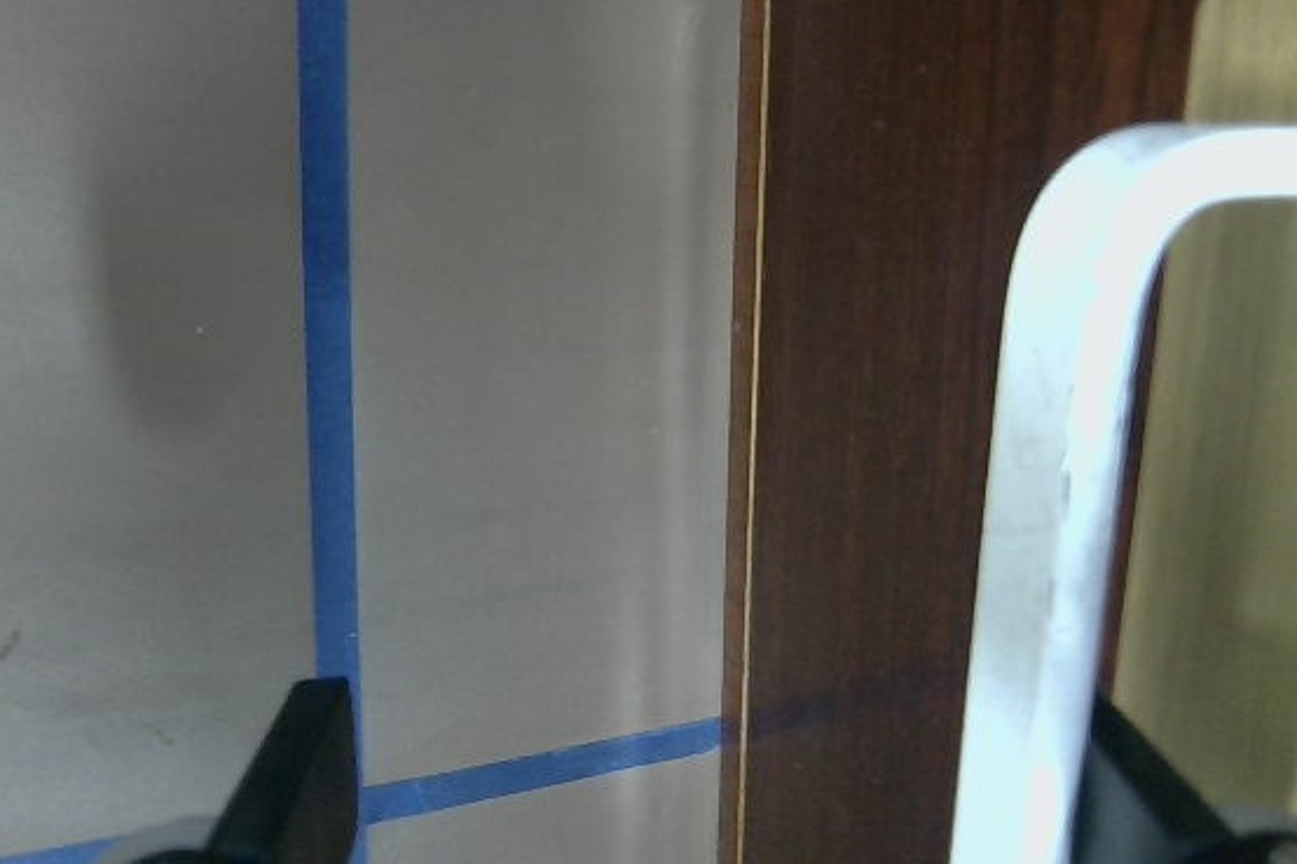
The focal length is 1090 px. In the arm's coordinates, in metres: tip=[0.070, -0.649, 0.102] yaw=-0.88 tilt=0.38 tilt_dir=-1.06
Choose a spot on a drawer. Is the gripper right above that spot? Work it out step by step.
Drawer: at (890, 254)
Where the gripper would land: (482, 475)
Error right in the image: about 0.071 m
Error up in the image: about 0.055 m
Image right, in the arm's axes = (cos(yaw), sin(yaw)) = (cos(-0.88), sin(-0.88)) = (0.637, -0.771)
Image up, in the arm's axes = (-sin(yaw), cos(yaw)) = (0.771, 0.637)
Move = error right * image right + error up * image up = 0.071 * (0.637, -0.771) + 0.055 * (0.771, 0.637) = (0.088, -0.020) m
Goal = tip + move = (0.070, -0.649) + (0.088, -0.020) = (0.158, -0.669) m
Length of the move = sqrt(0.088^2 + (-0.020)^2) = 0.090 m
Lined up (within 0.02 m)? 0.090 >= 0.02, so no
